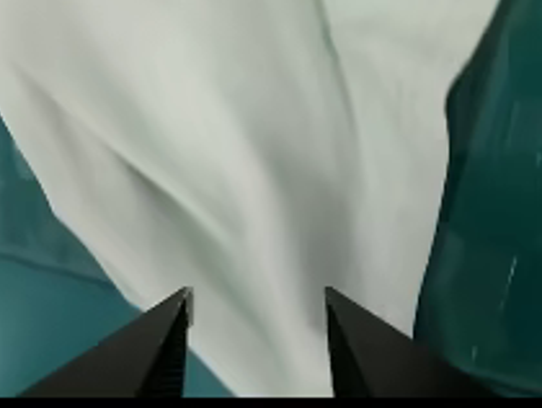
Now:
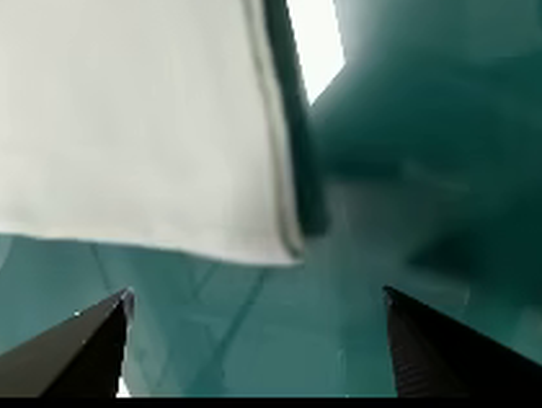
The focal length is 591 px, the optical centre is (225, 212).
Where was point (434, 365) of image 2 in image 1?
on the gripper
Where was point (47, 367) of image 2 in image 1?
on the gripper
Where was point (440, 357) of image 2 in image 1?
on the gripper
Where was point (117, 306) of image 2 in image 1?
on the gripper
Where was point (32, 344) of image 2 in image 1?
on the gripper
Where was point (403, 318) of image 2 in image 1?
on the gripper
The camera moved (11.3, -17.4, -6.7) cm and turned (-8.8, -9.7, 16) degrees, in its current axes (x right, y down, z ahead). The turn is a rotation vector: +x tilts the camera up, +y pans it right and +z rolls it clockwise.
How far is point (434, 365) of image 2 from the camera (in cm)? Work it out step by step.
Same point in image 1: it moves with the camera, so can't triangulate
Depth by eye ≈ 14.1 cm
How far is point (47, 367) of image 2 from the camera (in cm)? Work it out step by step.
Same point in image 1: it moves with the camera, so can't triangulate
Depth by eye ≈ 11.8 cm
